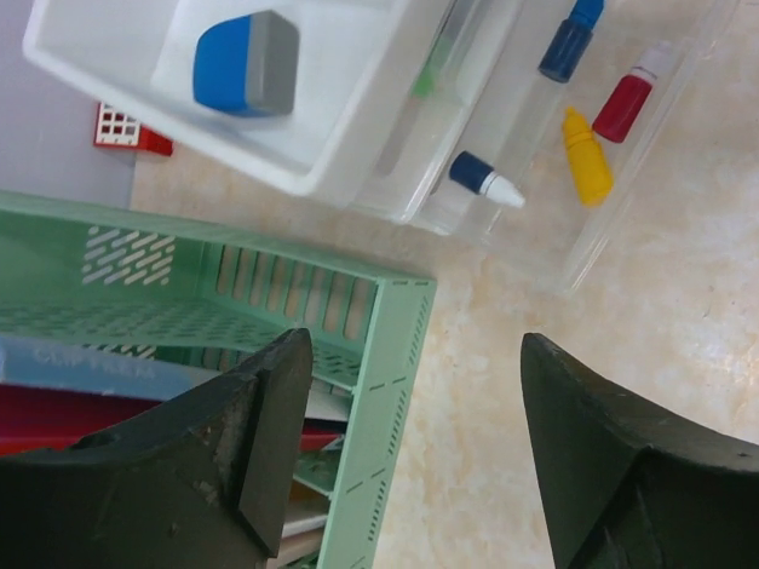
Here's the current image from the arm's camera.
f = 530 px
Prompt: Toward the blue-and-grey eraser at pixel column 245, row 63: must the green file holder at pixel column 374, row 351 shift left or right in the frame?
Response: Left.

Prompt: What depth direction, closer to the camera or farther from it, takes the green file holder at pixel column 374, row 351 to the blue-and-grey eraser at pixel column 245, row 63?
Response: Closer.

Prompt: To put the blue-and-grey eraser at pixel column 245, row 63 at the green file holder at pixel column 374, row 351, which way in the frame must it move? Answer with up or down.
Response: Down.

